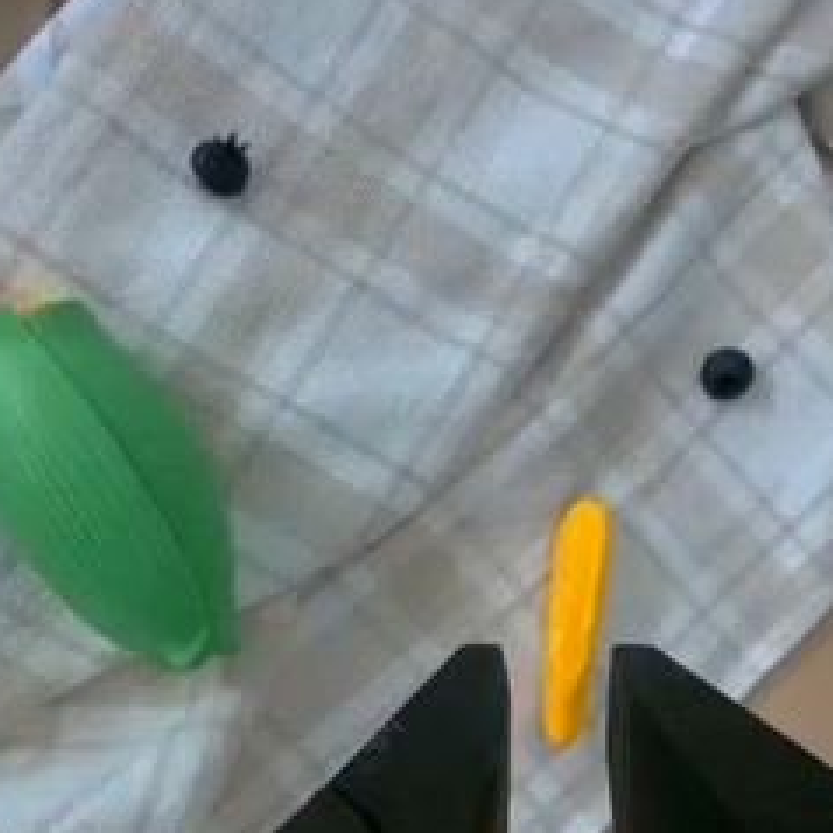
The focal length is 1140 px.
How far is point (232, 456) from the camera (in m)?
0.283
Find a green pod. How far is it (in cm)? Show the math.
Location: (89, 460)
Edge pixels: (15, 544), (190, 427)
Size in the image = √((190 - 15)² + (544 - 427)²) = 211 px
Physical size ≈ 4.5 cm
Distance = focal length · physical size / size in the image = 1140 · 4.5 / 211 = 24.3 cm
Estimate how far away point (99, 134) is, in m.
0.282
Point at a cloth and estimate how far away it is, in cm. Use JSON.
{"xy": [530, 61], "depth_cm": 32.1}
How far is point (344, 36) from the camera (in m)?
0.305
